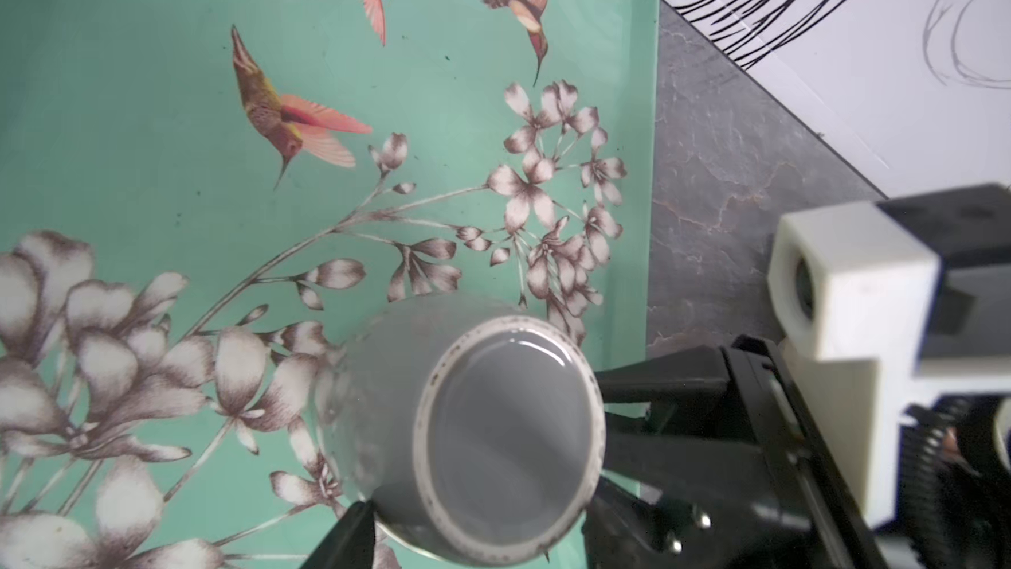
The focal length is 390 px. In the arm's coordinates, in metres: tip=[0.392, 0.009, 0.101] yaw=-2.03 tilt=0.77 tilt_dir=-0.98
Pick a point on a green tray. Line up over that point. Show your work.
Green tray: at (108, 167)
Spot straight below the gripper: (389, 454)
Gap right in the image ~ -0.110 m
Gap up in the image ~ 0.106 m
Image right, in the arm's axes = (cos(yaw), sin(yaw)) = (cos(-2.03), sin(-2.03)) = (-0.443, -0.896)
Image up, in the arm's axes = (-sin(yaw), cos(yaw)) = (0.896, -0.443)
Move = gap right * image right + gap up * image up = -0.110 * (-0.443, -0.896) + 0.106 * (0.896, -0.443) = (0.144, 0.052) m
New position = tip + move = (0.392, 0.009) + (0.144, 0.052) = (0.536, 0.061) m
Distance to move = sqrt(0.144**2 + 0.052**2) = 0.153 m
Already lined up (within 0.02 m)? 0.153 >= 0.02, so no
